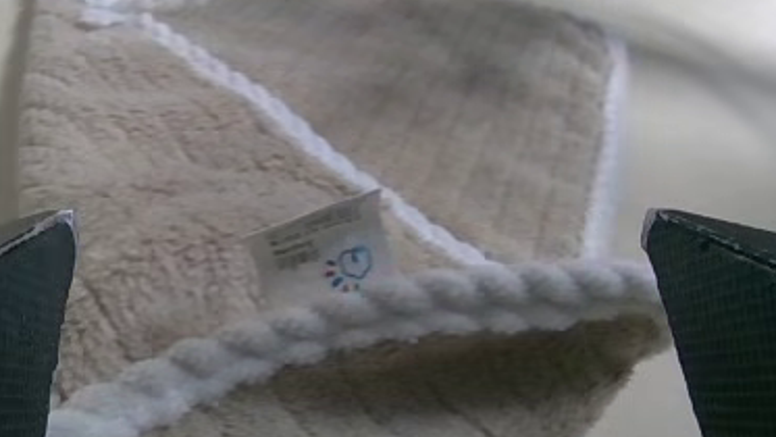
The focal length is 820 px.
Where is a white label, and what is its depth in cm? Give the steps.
Pixel: (321, 254)
Edge pixels: (256, 268), (384, 235)
Apparent size = √((384 − 256)² + (268 − 235)²) = 132 px
Real size ≈ 2.6 cm
Depth = focal length × real size / apparent size = 820 × 2.6 / 132 = 16.2 cm
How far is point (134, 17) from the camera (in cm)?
30.1
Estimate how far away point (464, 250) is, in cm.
22.0
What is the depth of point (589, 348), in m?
0.152
